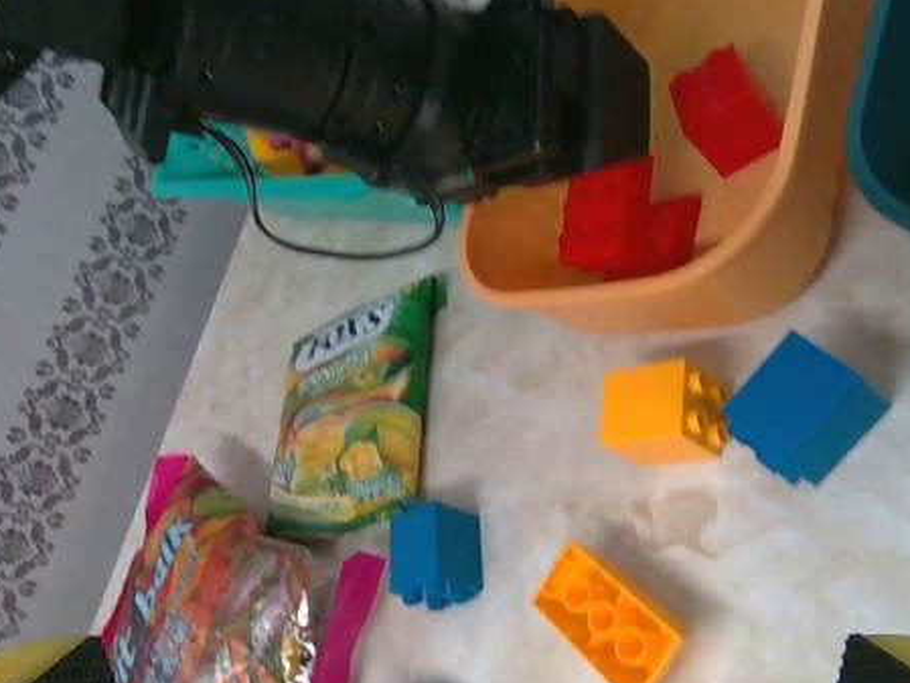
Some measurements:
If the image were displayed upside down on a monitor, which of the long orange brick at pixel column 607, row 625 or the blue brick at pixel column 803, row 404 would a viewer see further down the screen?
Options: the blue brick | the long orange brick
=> the blue brick
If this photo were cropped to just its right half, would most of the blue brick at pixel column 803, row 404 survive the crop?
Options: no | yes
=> yes
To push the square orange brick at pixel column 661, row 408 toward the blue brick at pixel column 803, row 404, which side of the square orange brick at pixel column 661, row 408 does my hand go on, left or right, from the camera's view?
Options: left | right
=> left
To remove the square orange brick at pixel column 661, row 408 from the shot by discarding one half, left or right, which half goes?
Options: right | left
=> right
